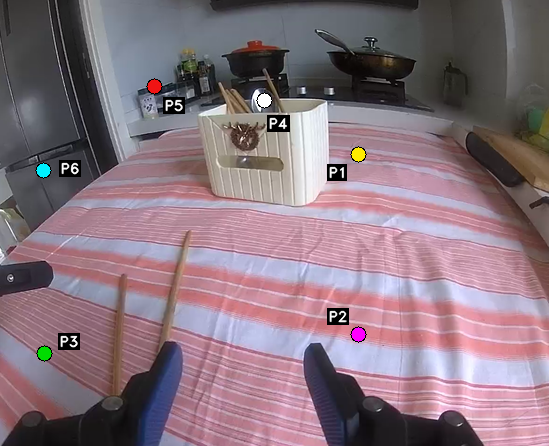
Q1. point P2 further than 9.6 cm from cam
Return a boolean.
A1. True

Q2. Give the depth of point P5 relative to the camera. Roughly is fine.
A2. 101 cm.

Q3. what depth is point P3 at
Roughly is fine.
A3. 19 cm.

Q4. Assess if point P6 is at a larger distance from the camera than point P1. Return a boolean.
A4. True

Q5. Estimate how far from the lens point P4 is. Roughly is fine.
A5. 43 cm.

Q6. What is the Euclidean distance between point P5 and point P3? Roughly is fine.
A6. 110 cm.

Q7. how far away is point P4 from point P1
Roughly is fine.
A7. 22 cm.

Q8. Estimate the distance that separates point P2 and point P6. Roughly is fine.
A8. 141 cm.

